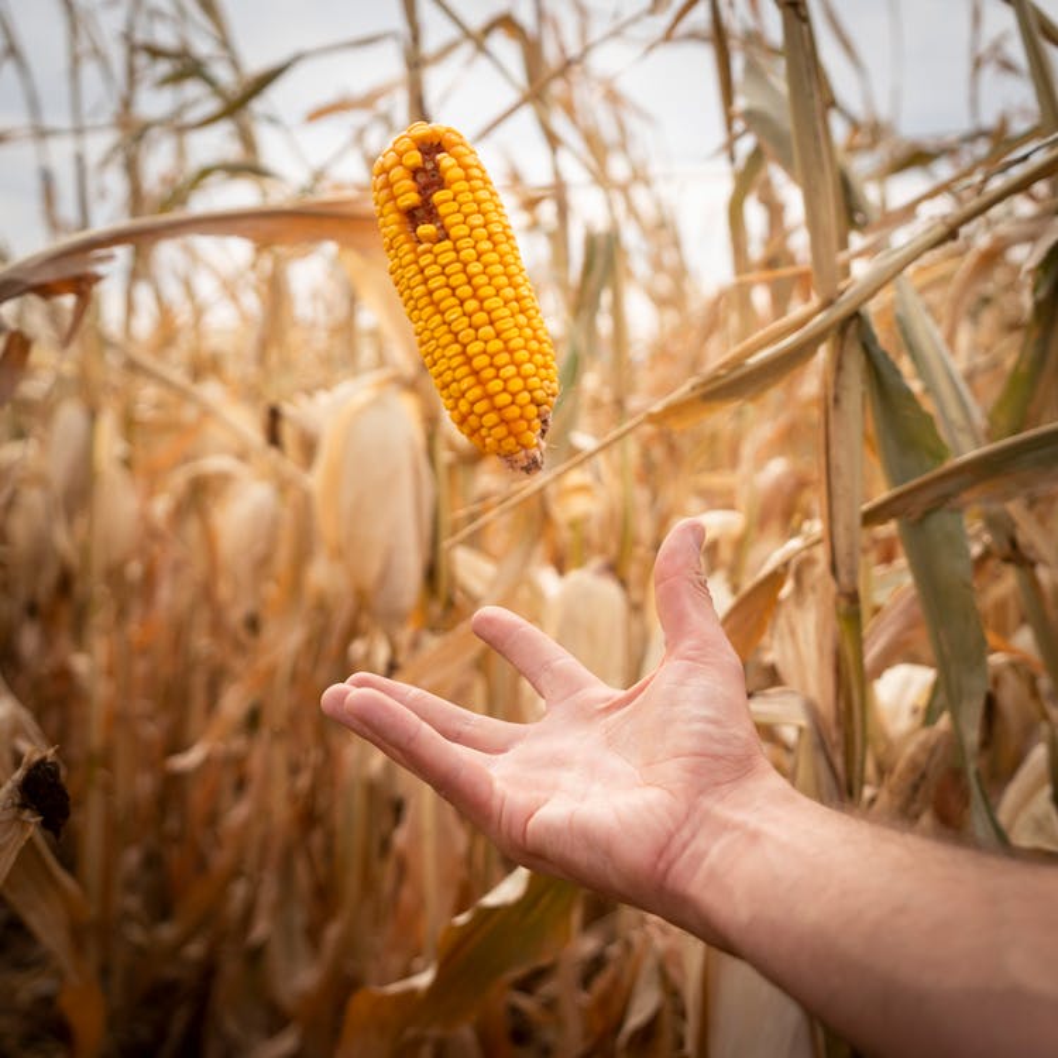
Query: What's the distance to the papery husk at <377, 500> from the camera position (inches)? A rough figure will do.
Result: 51 inches
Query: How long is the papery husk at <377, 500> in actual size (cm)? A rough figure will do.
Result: 22 centimetres
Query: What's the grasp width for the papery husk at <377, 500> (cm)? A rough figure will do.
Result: 11 centimetres
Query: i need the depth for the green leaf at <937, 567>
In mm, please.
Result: 952 millimetres
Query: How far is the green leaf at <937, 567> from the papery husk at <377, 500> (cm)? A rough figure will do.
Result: 53 centimetres
